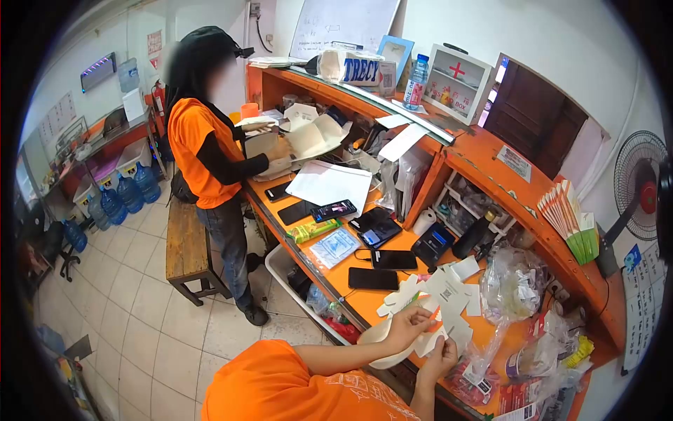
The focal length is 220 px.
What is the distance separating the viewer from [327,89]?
2.438 feet

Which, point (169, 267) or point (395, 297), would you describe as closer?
point (395, 297)

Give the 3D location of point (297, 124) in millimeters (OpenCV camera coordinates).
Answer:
(-285, -532, 1230)

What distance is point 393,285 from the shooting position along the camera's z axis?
2.103 ft

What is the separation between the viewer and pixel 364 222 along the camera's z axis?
32.24 inches

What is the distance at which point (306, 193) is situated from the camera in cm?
84.6

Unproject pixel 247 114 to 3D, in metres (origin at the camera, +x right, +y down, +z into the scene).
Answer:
(-0.608, -0.612, 1.165)

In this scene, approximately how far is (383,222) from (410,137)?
372mm

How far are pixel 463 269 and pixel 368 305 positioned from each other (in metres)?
0.409

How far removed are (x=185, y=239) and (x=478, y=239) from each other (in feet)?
4.872

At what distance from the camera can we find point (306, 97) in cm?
141.9

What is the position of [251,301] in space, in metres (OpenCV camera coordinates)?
(-0.578, 0.556, 1.170)

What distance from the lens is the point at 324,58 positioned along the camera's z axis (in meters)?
0.680

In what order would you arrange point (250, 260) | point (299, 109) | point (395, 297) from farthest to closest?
point (250, 260) → point (299, 109) → point (395, 297)

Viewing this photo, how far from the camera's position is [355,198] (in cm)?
84.4

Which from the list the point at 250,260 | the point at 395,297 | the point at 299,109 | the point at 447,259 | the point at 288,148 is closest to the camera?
the point at 395,297

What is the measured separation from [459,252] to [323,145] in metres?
0.749

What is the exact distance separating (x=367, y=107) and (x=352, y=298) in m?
0.607

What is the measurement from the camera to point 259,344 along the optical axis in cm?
29.7

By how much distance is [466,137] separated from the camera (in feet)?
1.971

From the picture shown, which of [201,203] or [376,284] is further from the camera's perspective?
[201,203]

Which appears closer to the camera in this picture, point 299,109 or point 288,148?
point 288,148

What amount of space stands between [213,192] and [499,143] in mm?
1137
